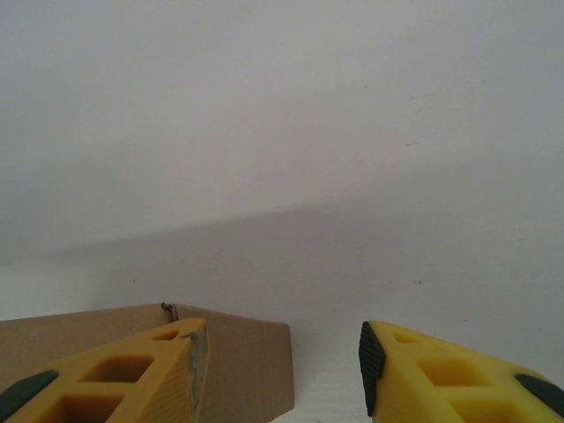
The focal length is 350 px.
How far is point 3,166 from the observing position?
1.086 ft

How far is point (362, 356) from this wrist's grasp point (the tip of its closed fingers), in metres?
0.02

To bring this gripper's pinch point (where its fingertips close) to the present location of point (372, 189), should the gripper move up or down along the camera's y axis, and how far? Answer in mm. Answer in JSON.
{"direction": "up", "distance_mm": 48}

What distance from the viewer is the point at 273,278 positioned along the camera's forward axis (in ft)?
0.65

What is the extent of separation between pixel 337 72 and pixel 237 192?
0.11 m

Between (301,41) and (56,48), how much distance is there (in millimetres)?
298

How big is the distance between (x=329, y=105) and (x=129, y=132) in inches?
6.71

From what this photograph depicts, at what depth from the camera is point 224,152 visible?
245 millimetres

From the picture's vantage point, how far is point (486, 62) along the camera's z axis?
0.20 m

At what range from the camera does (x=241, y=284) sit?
204 millimetres

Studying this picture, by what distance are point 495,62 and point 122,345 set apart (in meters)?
0.24

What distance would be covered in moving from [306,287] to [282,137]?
0.334 ft

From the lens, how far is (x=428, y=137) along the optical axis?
19.9 centimetres

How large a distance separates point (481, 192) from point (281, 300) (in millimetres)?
121

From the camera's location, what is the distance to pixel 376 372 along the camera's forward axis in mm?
80

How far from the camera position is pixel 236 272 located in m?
0.21

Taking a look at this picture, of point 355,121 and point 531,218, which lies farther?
point 355,121

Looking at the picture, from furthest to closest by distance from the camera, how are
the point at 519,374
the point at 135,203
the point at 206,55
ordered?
1. the point at 206,55
2. the point at 135,203
3. the point at 519,374

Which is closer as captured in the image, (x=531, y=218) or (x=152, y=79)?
(x=531, y=218)

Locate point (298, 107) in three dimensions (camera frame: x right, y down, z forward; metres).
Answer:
(0.010, -0.072, 0.238)

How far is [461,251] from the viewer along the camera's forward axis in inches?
6.74

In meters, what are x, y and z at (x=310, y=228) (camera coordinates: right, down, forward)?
(0.016, 0.010, 0.202)

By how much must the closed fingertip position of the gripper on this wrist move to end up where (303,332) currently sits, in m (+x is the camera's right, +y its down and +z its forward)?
(0.009, 0.029, 0.089)

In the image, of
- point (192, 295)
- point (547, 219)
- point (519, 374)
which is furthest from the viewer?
point (192, 295)

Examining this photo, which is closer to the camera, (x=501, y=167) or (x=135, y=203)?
(x=501, y=167)

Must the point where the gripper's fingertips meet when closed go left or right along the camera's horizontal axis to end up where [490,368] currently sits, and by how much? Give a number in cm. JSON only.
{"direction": "right", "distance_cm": 3.9}

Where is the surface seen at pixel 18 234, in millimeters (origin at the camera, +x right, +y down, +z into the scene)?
(-223, 20, 287)
